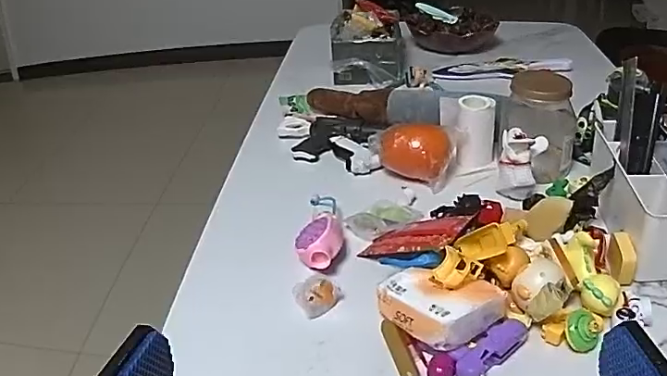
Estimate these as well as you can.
As seen in the frame, should the red wrapper be carried up or down to reach the orange-and-white tissue pack?
down
Estimate the width of the orange-and-white tissue pack: is it above 0.04 m?
yep
